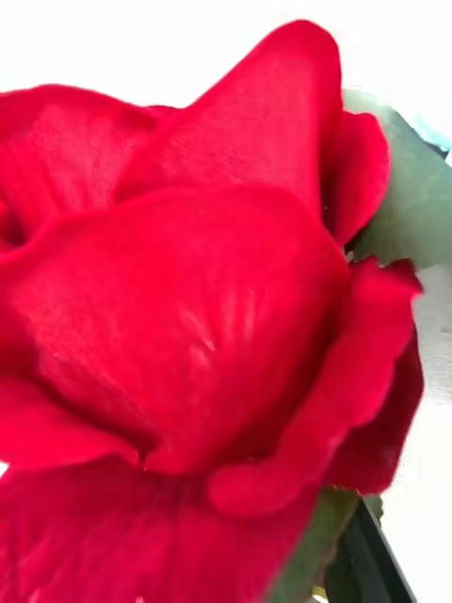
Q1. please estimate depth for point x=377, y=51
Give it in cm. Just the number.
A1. 10.6

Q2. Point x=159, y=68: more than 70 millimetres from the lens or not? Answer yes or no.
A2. yes

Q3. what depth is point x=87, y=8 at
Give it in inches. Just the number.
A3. 4.1

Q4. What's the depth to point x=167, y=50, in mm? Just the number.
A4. 105

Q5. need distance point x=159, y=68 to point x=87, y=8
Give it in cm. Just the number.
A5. 2.7

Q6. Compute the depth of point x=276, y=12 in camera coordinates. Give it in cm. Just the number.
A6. 10.5

